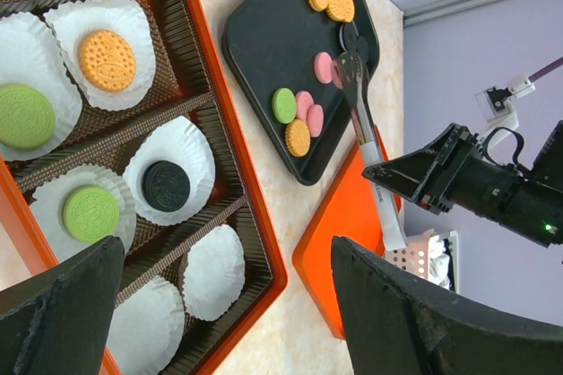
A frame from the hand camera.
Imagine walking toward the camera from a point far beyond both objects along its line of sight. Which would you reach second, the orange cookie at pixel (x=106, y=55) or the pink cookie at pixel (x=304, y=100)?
The orange cookie.
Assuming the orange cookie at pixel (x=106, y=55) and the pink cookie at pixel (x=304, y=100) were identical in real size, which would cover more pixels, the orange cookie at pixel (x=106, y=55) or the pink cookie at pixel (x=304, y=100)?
The orange cookie.
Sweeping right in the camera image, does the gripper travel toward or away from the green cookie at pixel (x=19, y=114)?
Away from.
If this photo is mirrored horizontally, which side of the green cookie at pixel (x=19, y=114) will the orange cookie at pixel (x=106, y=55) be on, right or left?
Left.
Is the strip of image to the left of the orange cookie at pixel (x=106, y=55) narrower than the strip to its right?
Yes.
